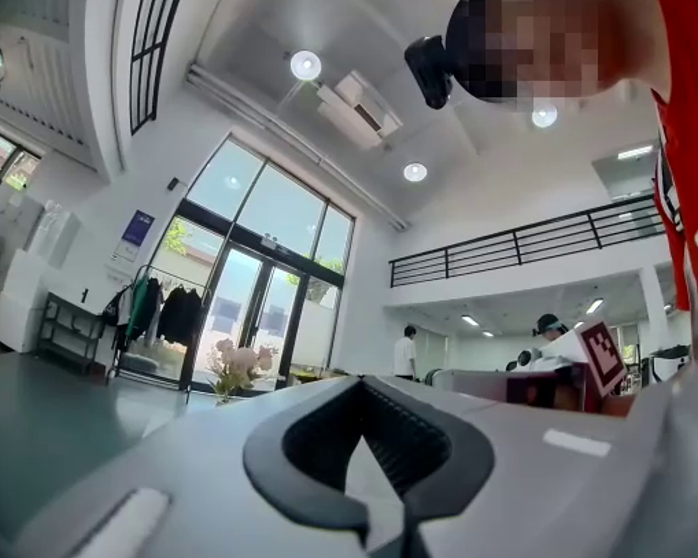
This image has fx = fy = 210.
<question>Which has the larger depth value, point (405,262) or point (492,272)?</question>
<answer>Point (405,262).</answer>
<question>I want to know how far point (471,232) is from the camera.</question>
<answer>Around 4.08 meters.</answer>
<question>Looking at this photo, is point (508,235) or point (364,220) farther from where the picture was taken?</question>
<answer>Point (364,220).</answer>
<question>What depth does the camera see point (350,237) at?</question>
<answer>Around 5.15 meters.</answer>
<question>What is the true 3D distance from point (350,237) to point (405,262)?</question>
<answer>Around 1.54 meters.</answer>
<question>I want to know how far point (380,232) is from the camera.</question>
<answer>Around 5.48 meters.</answer>
